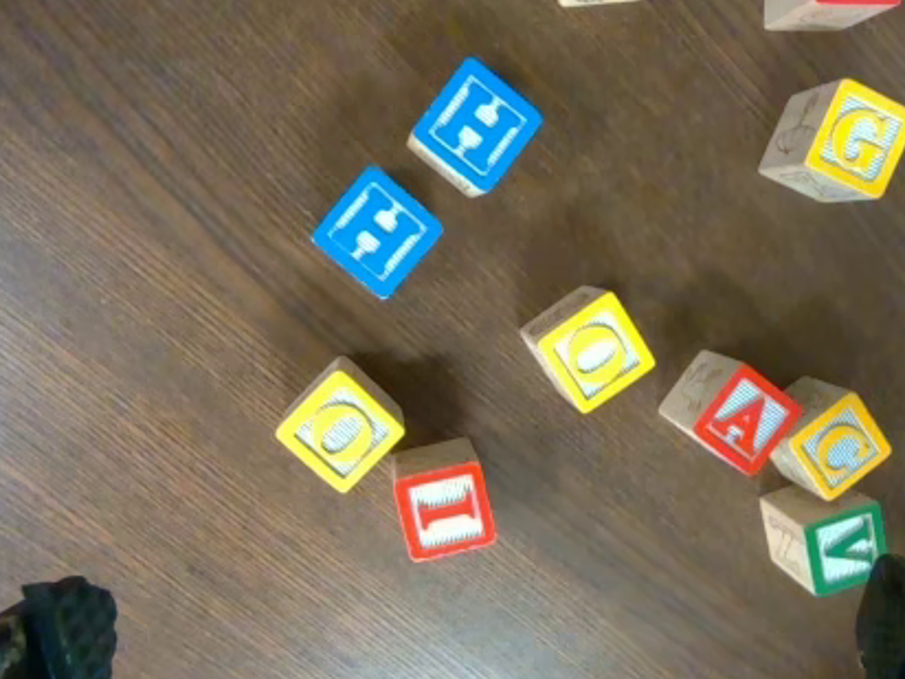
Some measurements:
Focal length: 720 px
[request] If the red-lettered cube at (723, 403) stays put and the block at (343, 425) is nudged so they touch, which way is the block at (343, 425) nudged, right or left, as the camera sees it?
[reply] right
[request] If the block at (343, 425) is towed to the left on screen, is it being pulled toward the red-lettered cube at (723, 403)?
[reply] no
